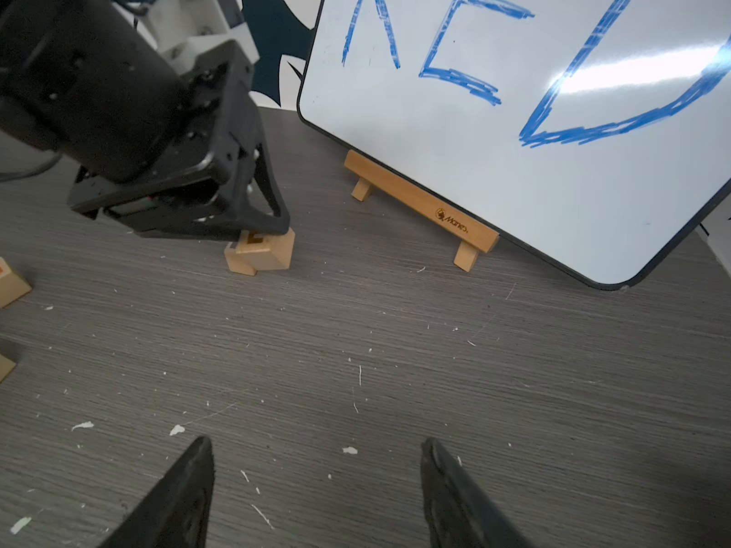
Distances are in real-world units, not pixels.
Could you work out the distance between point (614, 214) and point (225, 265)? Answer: around 36.0 cm
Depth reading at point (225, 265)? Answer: around 32.5 cm
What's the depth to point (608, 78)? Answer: around 26.1 cm
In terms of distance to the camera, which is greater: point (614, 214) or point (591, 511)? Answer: point (614, 214)
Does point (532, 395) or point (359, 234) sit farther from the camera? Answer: point (359, 234)
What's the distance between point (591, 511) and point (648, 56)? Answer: around 29.9 cm
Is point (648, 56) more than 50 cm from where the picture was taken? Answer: no
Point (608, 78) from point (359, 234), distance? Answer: around 24.2 cm
